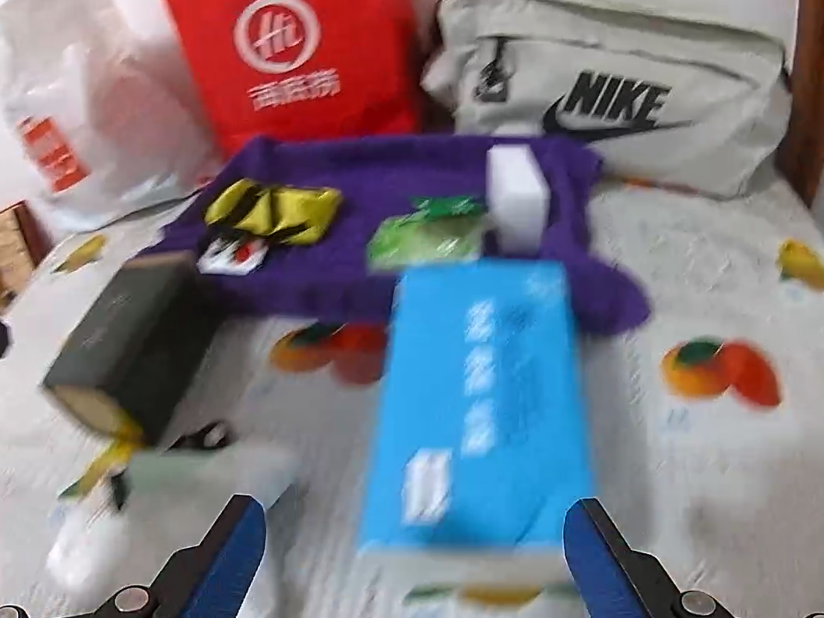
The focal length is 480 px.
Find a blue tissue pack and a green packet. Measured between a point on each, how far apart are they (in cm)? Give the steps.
Blue tissue pack: at (481, 461), depth: about 17.6 cm
Green packet: at (442, 228), depth: about 30.8 cm
Gap in the image plane: about 13.0 cm
Depth gap = 30.8 - 17.6 = 13.2 cm
Distance = sqrt(gap in the image plane^2 + depth gap^2) = sqrt(13.0^2 + 13.2^2) = 18.5 cm
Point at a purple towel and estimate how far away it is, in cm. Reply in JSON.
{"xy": [320, 281], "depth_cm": 29.5}
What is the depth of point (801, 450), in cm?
20.8
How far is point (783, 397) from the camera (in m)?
0.231
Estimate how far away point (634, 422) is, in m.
0.240
